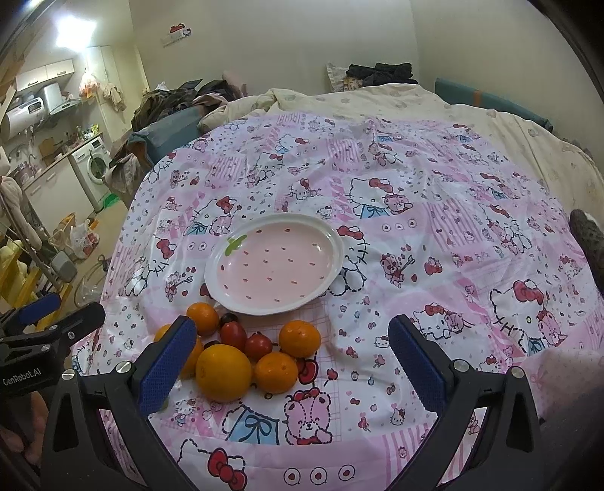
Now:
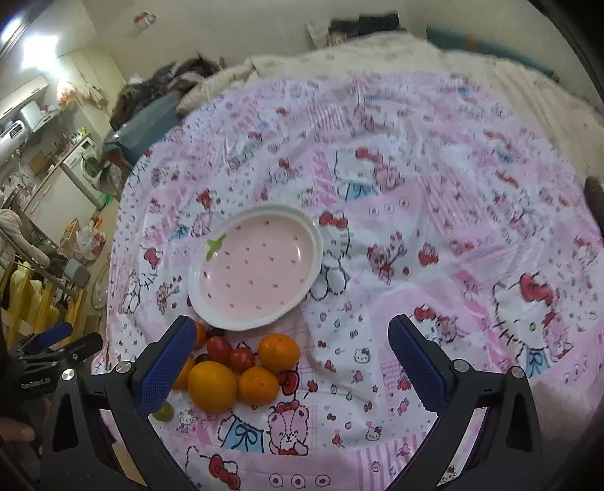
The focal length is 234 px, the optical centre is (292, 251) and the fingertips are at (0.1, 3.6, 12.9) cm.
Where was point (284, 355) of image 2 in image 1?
[308, 338]
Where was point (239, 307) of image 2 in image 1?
[257, 299]
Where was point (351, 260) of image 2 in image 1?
[367, 265]
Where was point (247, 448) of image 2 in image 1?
[259, 440]
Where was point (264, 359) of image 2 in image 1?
[286, 343]
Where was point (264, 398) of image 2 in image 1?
[283, 383]
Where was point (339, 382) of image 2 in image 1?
[360, 368]
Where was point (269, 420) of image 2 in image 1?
[286, 409]
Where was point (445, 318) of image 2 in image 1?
[453, 313]
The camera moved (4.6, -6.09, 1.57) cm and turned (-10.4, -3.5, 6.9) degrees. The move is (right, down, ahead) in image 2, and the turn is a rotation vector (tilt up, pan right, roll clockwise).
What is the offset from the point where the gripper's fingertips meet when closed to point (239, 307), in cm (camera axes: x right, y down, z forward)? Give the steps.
In image 1: (257, 299)
Lens distortion: small
Without the rotation = (257, 299) rotated by (10.4, 3.5, -6.9) degrees = (275, 259)
Shift in y = 259 − 307 = -48 px
Pixels from centre = 259 − 251 = 8 px
Depth = (focal length × move down − pixels from centre × move ahead) ÷ shift = (234 × (-6.09) − 8 × 1.57) ÷ (-48) = (-1425.06 − 12.56) ÷ (-48) = -1437.62 ÷ (-48) = 30.0 cm
Right of the camera ≈ -7.1 cm
Down from the camera ≈ 7.5 cm
From the fingertips = (right, down, depth) − fingertips = (-7.1, 7.5, 30.0) − (0.1, 3.6, 12.9) = (-7.2, 3.9, 17.1) cm
If I closed now, would that point be between the fingertips? no
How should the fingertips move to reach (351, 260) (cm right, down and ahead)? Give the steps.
In image 1: (367, 265)
Lens distortion: small
Without the rotation = (367, 265) rotated by (10.4, 3.5, -6.9) degrees = (382, 212)
Shift in y = 212 − 260 = -48 px
Pixels from centre = 212 − 251 = -39 px
Depth = (focal length × move down − pixels from centre × move ahead) ÷ shift = (234 × (-6.09) − (-39) × 1.57) ÷ (-48) = (-1425.06 − (-61.23)) ÷ (-48) = -1363.83 ÷ (-48) = 28.4 cm
Right of the camera = (x − centre x) × depth ÷ focal length = (351 − 292) × 28.4 ÷ 234 = 7.2 cm
Down from the camera = (y − centre y) × depth ÷ focal length = (260 − 251) × 28.4 ÷ 234 = 1.1 cm
From the fingertips = (right, down, depth) − fingertips = (7.2, 1.1, 28.4) − (0.1, 3.6, 12.9) = (7.1, -2.5, 15.5) cm
If I closed now, would that point be between the fingertips? no
